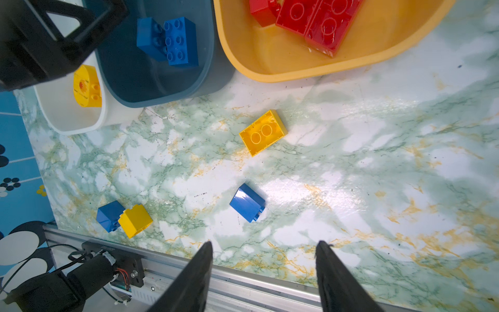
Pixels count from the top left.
Prompt: Determine whether the small blue studded plastic brick located at (248, 204) is wider than 20mm. (yes/no)
Response: Yes.

Prompt: What's the length of the vector from the small blue studded plastic brick located at (248, 204) to the yellow-orange plastic tub located at (267, 52) in mm?
Response: 176

